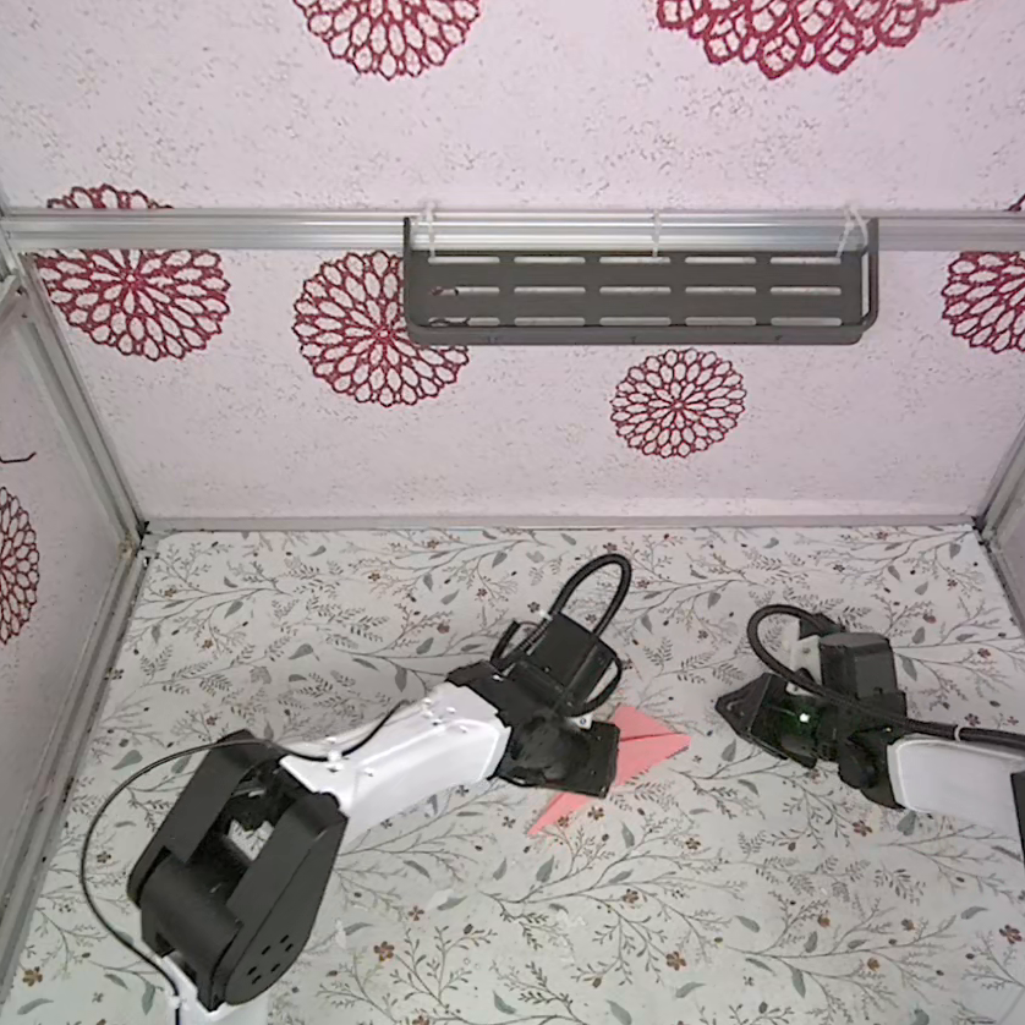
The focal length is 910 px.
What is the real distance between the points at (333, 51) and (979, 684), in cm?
96.1
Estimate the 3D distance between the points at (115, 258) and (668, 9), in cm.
61.8
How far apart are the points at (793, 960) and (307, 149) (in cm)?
92.2
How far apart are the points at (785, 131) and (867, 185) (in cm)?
11.1
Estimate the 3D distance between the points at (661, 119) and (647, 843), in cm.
72.1
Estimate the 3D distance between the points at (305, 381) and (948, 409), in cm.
80.8
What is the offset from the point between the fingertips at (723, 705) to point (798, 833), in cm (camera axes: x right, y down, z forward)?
7.1, 13.1, -3.3
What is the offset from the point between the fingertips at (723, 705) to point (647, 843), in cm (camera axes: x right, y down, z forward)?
-8.8, 13.9, -4.2
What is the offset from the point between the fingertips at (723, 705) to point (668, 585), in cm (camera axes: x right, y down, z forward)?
-2.9, -13.5, 19.2
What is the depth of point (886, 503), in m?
1.28
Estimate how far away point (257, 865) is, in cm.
49.4
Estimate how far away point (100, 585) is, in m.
1.24
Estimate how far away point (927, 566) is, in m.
1.20
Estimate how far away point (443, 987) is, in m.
0.85
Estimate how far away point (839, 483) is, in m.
1.25
